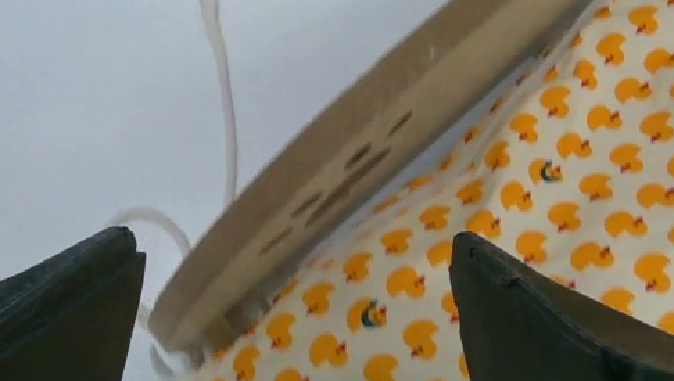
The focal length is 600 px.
[request] In this image, which is closer: pixel 100,371 or pixel 583,352?
[reply] pixel 583,352
[request] How much distance separates the camera from pixel 297,20, in inches? Roughly is fine.
[reply] 18
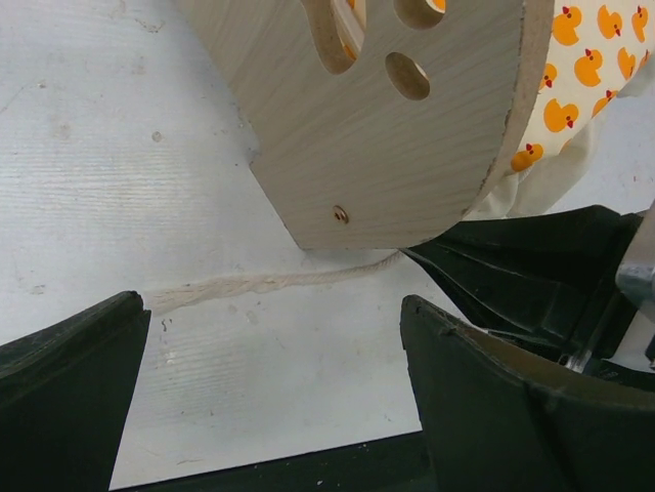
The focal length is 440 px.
[request] In this image, which is closer: pixel 519,465 or pixel 168,162?
[reply] pixel 519,465
[request] How much distance separates the camera from pixel 315,135, in inches? Roughly is fine.
[reply] 8
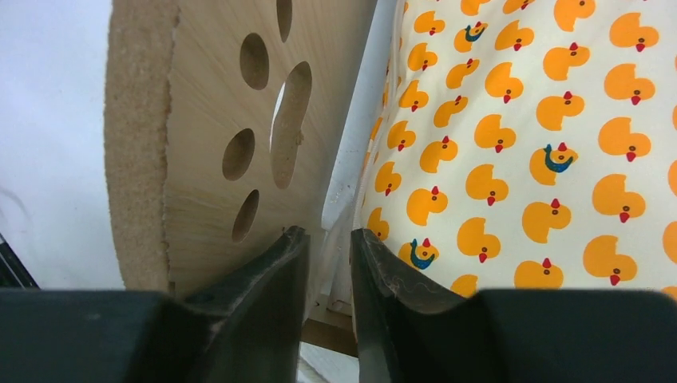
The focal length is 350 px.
[request] In this image, which is closer: pixel 548,48 or pixel 234,302?
[reply] pixel 234,302
[request] How much distance separates the camera from pixel 89,101, in inches? Roughly is fine.
[reply] 14
